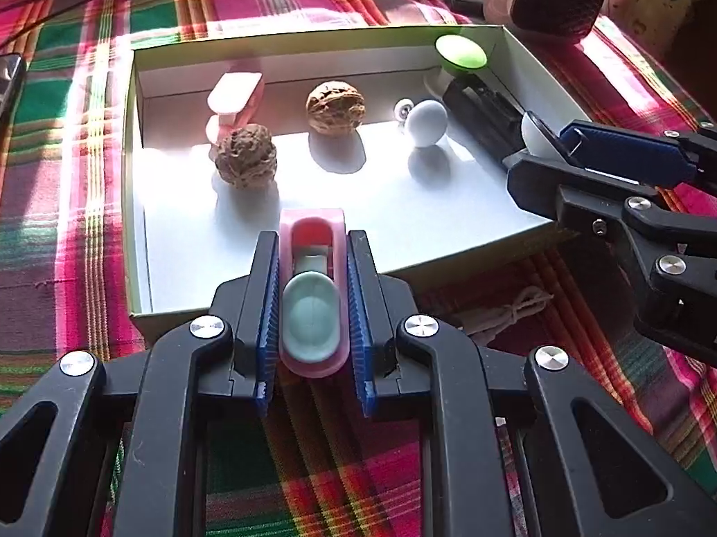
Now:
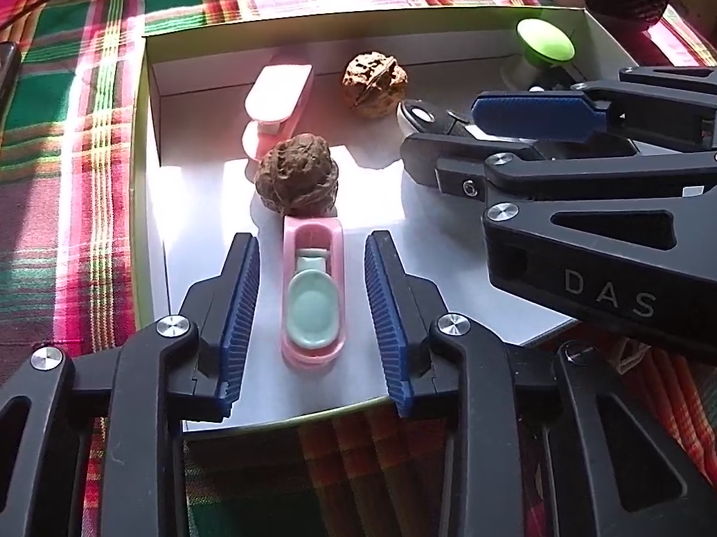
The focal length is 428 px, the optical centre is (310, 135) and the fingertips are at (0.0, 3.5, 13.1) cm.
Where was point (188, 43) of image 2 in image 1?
[166, 55]
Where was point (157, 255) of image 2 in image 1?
[139, 211]
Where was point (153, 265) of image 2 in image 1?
[136, 221]
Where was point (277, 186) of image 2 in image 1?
[231, 162]
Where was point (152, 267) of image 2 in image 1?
[135, 222]
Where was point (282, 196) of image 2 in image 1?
[234, 169]
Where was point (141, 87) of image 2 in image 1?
[130, 92]
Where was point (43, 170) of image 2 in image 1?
[48, 154]
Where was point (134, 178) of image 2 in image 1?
[123, 159]
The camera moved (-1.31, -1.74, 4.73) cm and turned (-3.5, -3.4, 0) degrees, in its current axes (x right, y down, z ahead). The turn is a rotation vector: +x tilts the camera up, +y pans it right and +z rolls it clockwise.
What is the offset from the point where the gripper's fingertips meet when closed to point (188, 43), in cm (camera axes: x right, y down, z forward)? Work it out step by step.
In image 1: (166, 55)
Lens distortion: small
With the camera's turn undone = (166, 55) rotated by (3.5, 3.4, 0) degrees = (192, 29)
Parallax in y = 29 - 43 = -14 px
Pixels from centre = 29 - 135 = -106 px
Depth = (focal length · move down - pixels from centre · move ahead) / parallax = (428 · (-1.74) - (-106) · 4.73) / (-14) = (-744.72 - (-501.38)) / (-14) = -243.34 / (-14) = 17.4 cm
Right of the camera ≈ -5.2 cm
Down from the camera ≈ -3.9 cm
From the fingertips = (right, down, depth) - fingertips = (-5.2, -3.9, 17.4) - (0.0, 3.5, 13.1) = (-5.2, -7.4, 4.3) cm
Would the fingertips close on that exact spot? no
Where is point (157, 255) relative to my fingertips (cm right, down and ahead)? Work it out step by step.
In image 1: (139, 211)
Lens distortion: large, but it mostly cancels out here
With the camera's turn undone = (139, 211) rotated by (3.5, 3.4, 0) degrees = (169, 183)
Parallax in y = 183 - 255 = -72 px
Pixels from centre = 183 - 135 = 48 px
Depth = (focal length · move down - pixels from centre · move ahead) / parallax = (428 · (-1.74) - 48 · 4.73) / (-72) = (-744.72 - 227.04) / (-72) = -971.76 / (-72) = 13.5 cm
Right of the camera ≈ -5.2 cm
Down from the camera ≈ 4.1 cm
From the fingertips = (right, down, depth) - fingertips = (-5.2, 4.1, 13.5) - (0.0, 3.5, 13.1) = (-5.2, 0.6, 0.4) cm
Would the fingertips close on that exact spot? no
